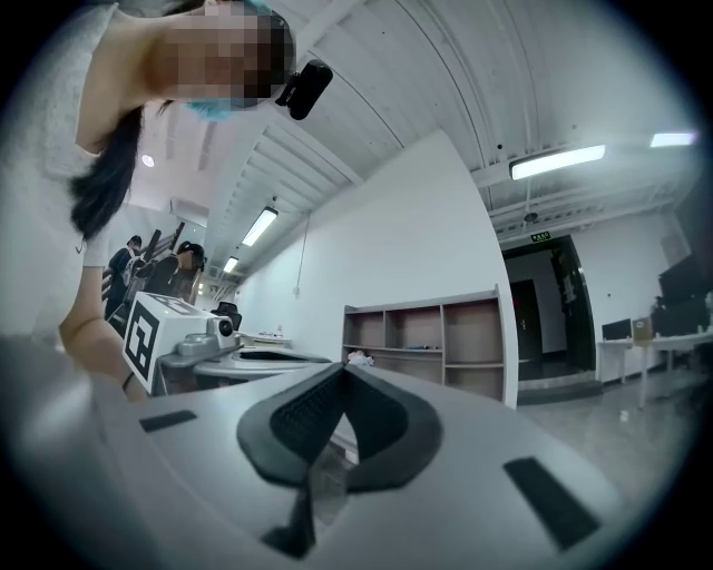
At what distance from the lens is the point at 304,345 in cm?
157.1

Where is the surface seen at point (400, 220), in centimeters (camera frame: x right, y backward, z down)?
(34.5, -120.3, -47.7)

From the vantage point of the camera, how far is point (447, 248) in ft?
3.002

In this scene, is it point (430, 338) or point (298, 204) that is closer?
point (430, 338)

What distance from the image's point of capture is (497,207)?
73.35 inches

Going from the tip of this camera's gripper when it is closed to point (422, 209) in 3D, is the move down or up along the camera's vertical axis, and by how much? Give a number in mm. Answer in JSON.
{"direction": "up", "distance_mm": 582}

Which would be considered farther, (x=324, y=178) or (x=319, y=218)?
(x=319, y=218)

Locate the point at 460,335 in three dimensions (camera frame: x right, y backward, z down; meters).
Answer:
(0.522, -0.732, 0.255)

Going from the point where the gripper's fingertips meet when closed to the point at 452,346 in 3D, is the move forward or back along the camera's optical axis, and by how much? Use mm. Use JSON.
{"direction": "forward", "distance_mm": 634}

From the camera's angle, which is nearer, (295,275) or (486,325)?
(486,325)

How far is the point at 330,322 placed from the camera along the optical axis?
1.419 meters

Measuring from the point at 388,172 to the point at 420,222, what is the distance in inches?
30.68

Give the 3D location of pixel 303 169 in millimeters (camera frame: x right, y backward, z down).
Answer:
(-599, -1708, -1342)

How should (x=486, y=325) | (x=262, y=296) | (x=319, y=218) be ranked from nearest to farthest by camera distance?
(x=486, y=325), (x=319, y=218), (x=262, y=296)

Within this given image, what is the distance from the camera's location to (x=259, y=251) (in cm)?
349.3

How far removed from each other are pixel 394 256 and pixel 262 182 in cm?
197.2

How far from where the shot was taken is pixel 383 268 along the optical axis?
1.191 meters

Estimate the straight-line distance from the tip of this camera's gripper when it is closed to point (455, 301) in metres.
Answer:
0.747

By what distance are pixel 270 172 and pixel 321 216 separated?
0.855m

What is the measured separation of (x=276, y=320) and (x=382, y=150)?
2397 millimetres

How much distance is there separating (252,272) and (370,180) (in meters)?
3.452

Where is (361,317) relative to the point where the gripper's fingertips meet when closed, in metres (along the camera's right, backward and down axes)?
(0.054, -1.059, 0.185)

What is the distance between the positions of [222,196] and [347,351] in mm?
2424

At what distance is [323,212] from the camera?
82.04 inches

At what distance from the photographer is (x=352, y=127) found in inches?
48.89

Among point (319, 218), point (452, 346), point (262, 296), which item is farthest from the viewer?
point (262, 296)

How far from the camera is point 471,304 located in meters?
0.705
